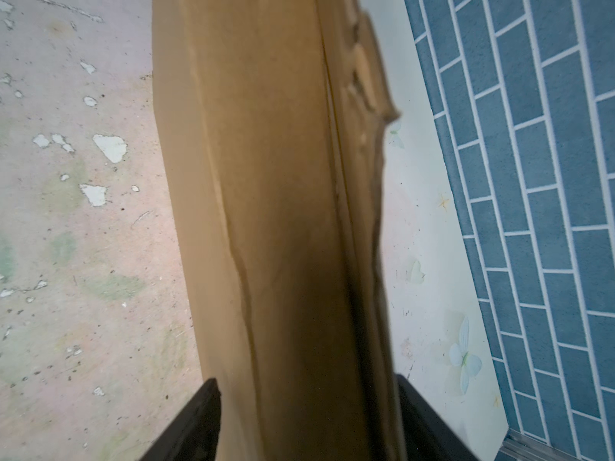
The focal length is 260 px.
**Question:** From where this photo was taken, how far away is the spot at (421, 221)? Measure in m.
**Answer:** 0.411 m

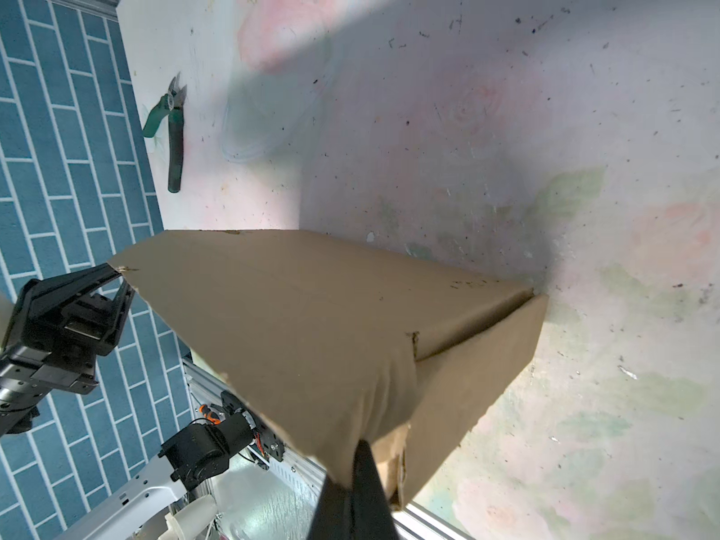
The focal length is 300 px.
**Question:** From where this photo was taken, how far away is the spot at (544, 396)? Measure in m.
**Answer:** 0.255 m

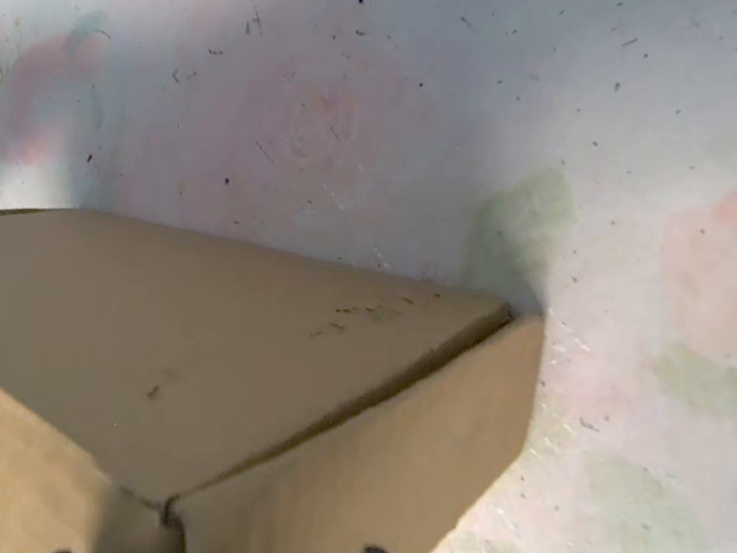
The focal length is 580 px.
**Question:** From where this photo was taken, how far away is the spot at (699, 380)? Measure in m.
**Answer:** 0.205 m

